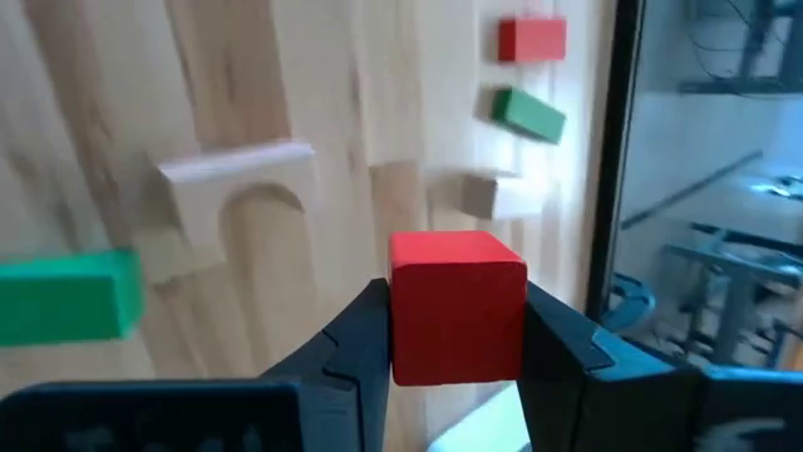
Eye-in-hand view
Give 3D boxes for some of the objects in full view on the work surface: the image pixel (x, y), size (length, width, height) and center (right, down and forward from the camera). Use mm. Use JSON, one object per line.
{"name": "wooden arch block", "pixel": [201, 187], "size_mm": [59, 54, 29], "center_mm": [-72, -9, 191]}

